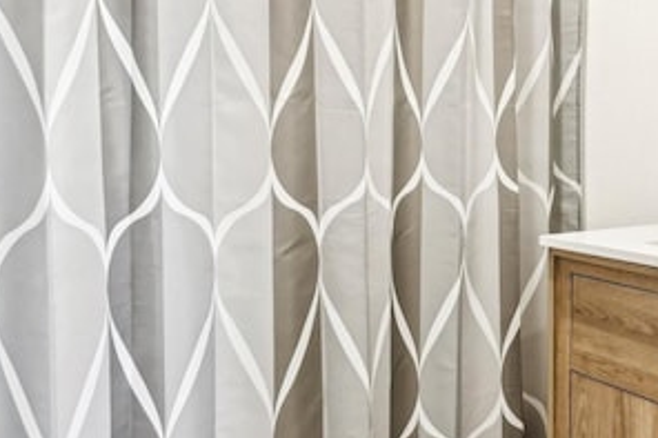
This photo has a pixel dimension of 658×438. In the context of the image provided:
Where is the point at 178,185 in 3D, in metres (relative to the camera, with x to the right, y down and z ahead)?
(-0.25, -0.06, 1.32)

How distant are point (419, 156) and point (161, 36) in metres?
0.58

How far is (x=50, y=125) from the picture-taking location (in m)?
1.20

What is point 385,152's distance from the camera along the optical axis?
1.47 meters

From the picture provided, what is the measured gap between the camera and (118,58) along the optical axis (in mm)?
1261

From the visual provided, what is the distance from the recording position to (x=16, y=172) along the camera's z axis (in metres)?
1.19

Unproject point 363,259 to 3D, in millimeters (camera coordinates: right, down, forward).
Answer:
(74, 77, 1449)

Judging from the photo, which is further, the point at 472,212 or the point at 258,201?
the point at 472,212

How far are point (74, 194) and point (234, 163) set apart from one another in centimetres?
26

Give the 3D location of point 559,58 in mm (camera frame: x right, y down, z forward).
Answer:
(597, -417, 1771)

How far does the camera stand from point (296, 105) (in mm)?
1374

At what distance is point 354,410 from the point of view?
1.46m

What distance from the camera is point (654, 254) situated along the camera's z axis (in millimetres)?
1110

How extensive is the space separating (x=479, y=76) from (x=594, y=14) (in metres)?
0.43

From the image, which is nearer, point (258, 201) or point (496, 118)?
point (258, 201)

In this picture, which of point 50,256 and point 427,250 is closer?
point 50,256

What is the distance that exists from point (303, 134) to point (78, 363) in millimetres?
526

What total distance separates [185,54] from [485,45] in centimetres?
69

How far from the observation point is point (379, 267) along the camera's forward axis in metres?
1.48

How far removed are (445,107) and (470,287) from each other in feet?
1.37

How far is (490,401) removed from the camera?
65.2 inches
